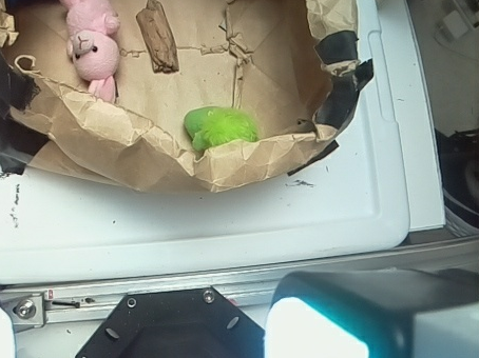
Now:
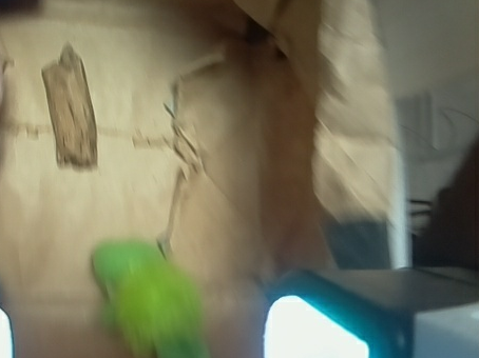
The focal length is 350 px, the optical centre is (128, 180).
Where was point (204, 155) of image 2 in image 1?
[250, 52]
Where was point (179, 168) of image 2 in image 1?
[235, 65]
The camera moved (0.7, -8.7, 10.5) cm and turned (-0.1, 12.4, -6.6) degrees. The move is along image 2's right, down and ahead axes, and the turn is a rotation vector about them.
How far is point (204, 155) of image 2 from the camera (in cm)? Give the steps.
Match in image 1: (250, 52)
Lens distortion: small
Without the rotation = (250, 52) rotated by (0.1, -12.4, 6.6) degrees = (183, 68)
Parallax in y = 68 − 155 = -87 px
Pixels from centre = 68 − 180 = -112 px
Depth = (focal length × move down − pixels from centre × move ahead) / parallax = (350 × (-8.7) − (-112) × 10.5) / (-87) = (-3045 − (-1176)) / (-87) = -1869 / (-87) = 21.5 cm
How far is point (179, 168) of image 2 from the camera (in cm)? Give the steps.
Match in image 1: (235, 65)
Lens distortion: small
Without the rotation = (235, 65) rotated by (0.1, -12.4, 6.6) degrees = (168, 78)
Parallax in y = 78 − 168 = -90 px
Pixels from centre = 78 − 180 = -102 px
Depth = (focal length × move down − pixels from centre × move ahead) / parallax = (350 × (-8.7) − (-102) × 10.5) / (-90) = (-3045 − (-1071)) / (-90) = -1974 / (-90) = 21.9 cm
